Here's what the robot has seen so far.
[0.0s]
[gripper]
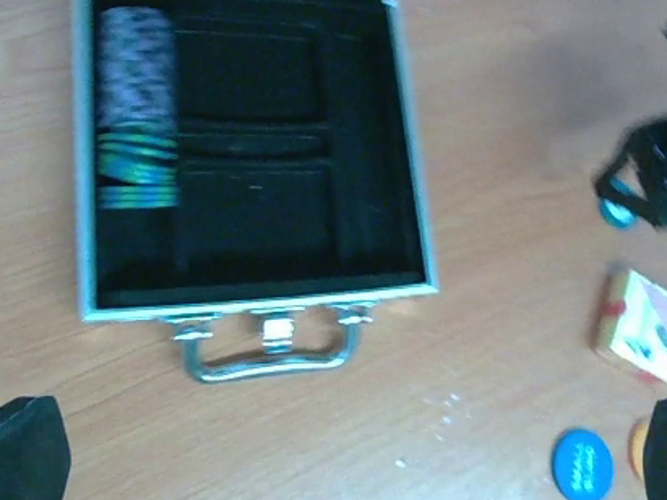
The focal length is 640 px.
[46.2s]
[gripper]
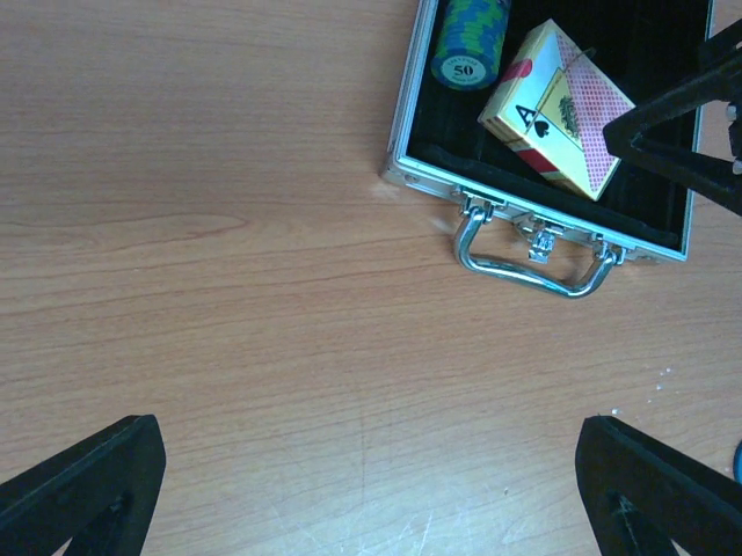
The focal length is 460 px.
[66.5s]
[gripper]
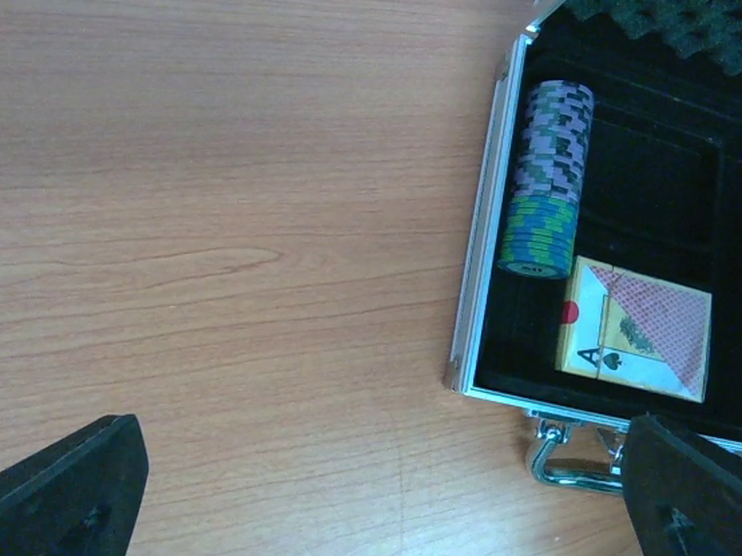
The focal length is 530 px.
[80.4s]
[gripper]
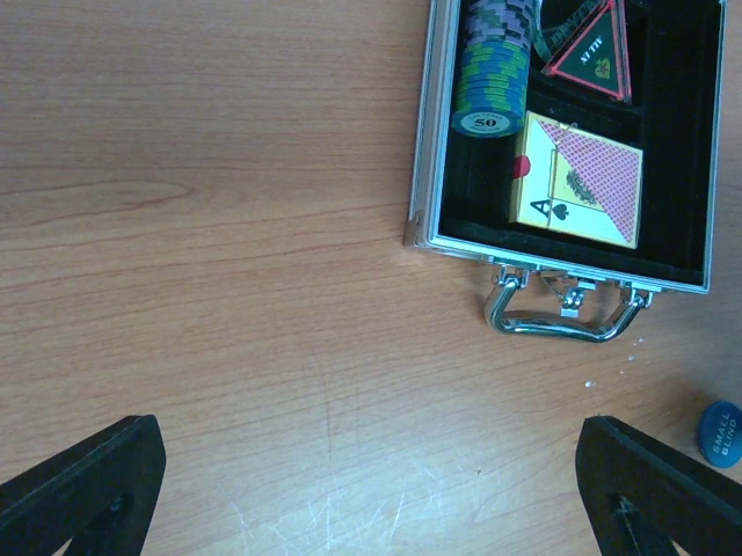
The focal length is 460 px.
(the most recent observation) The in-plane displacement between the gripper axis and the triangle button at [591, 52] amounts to 137 mm right and 83 mm up.
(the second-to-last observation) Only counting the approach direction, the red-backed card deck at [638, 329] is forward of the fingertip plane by 177 mm.
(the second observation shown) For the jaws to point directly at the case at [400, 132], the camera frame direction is up.
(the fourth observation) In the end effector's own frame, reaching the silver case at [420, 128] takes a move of 28 mm right, 42 mm up and 195 mm forward.
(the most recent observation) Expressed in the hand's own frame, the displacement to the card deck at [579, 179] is 123 mm right, 14 mm up and 194 mm forward.
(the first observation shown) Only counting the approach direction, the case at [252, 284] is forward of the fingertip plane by 236 mm.
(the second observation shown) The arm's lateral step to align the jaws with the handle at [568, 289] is 127 mm right.
